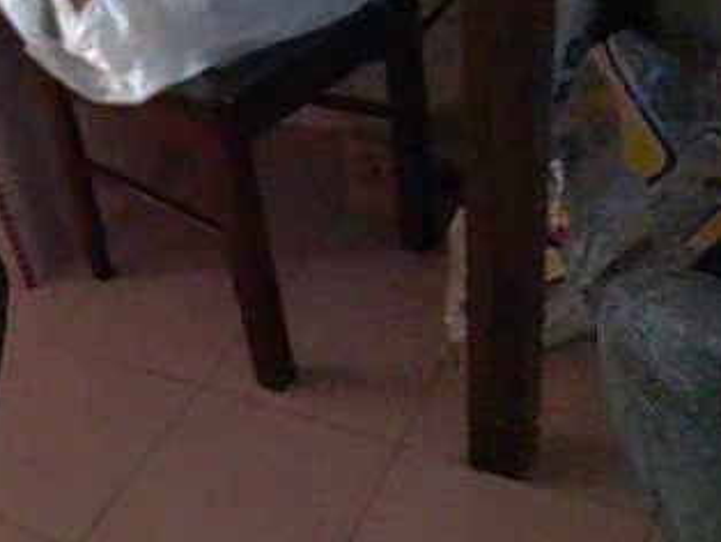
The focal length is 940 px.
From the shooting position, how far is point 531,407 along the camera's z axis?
1.008 m

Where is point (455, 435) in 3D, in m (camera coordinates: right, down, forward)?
(0.105, 0.185, 1.097)

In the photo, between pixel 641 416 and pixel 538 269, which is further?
pixel 538 269

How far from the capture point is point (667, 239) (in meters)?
1.113

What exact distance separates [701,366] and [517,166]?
0.731 m

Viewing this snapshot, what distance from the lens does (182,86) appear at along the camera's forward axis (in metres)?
0.969

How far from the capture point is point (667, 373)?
9.3 centimetres

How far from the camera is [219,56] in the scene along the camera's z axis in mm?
976

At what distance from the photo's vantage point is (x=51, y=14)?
38.69 inches

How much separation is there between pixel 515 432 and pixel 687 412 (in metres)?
0.943

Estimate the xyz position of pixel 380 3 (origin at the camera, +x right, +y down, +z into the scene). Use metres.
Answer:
(0.022, -0.316, 1.100)

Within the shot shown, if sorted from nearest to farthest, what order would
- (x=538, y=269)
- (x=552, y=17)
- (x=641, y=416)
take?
(x=641, y=416) < (x=552, y=17) < (x=538, y=269)

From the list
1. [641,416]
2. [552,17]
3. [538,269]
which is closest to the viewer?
[641,416]

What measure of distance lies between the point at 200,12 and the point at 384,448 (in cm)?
52.5

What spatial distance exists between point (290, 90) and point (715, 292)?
94.9 centimetres

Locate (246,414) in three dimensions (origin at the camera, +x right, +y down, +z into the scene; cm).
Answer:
(-14.0, 17.4, 114.5)

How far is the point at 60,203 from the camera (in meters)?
1.381

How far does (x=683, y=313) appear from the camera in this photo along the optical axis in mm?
93

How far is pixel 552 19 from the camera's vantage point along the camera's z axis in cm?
74.5

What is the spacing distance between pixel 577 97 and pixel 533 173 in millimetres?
355

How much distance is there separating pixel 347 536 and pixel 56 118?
0.660 m

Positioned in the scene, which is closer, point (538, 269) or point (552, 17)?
point (552, 17)
